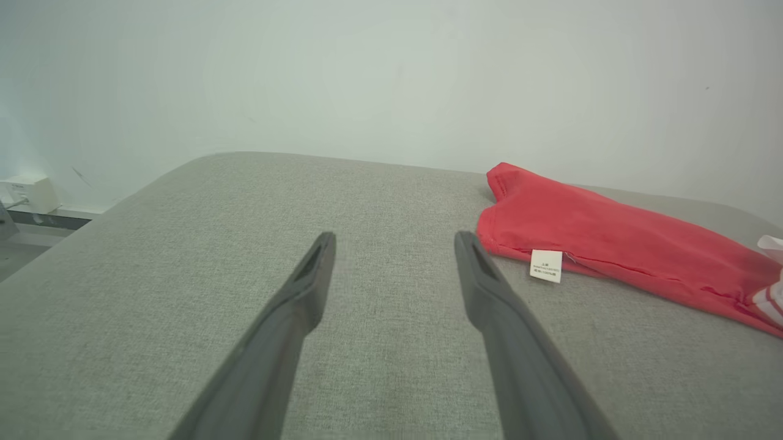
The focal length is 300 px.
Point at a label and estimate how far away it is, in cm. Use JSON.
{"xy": [545, 258], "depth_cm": 26.6}
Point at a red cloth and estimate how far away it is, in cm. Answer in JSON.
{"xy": [621, 242], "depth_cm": 26.9}
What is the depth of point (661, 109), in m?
0.594
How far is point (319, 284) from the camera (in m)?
0.087
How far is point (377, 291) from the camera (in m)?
0.240
